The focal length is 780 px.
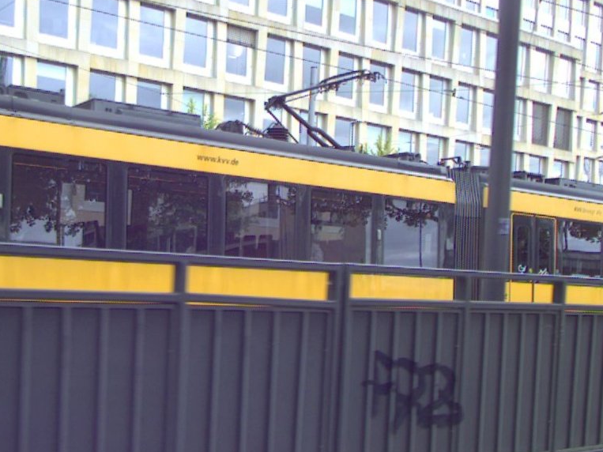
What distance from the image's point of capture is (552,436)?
158 inches

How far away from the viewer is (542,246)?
59.2 ft

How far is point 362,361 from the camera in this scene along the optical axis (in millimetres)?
3129

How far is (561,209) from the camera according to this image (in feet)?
60.0

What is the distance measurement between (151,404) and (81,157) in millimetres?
8748

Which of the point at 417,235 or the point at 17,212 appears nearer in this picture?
the point at 17,212

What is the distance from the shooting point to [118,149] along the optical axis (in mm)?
11123

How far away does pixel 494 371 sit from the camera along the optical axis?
3.69 metres

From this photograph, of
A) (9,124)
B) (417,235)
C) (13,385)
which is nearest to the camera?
(13,385)

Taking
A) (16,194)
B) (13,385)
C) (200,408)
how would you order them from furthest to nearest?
(16,194) → (200,408) → (13,385)

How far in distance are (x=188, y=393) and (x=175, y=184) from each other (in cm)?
1194

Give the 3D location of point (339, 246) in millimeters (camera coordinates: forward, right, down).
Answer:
(14047, 622, 356)

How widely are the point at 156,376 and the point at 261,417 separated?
0.47 meters

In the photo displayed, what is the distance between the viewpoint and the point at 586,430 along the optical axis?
13.7 feet

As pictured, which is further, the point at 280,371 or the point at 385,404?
the point at 385,404

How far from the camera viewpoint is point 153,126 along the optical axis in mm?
11706

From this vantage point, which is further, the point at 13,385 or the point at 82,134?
the point at 82,134

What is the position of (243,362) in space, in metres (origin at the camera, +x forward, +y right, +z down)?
(2.76, -0.21, 0.47)

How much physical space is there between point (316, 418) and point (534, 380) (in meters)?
1.37

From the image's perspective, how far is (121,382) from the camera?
7.90ft

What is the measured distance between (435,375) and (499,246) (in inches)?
34.4

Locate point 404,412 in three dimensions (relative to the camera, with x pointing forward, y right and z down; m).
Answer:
(3.30, 0.42, 0.75)

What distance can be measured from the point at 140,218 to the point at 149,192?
2.29 ft
